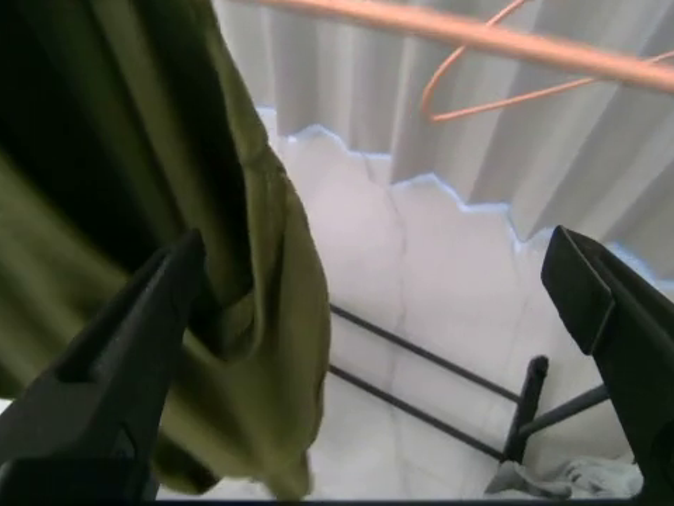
For point (344, 130) and point (374, 484), whose distance to the camera is larger? Answer: Point (344, 130) is further away.
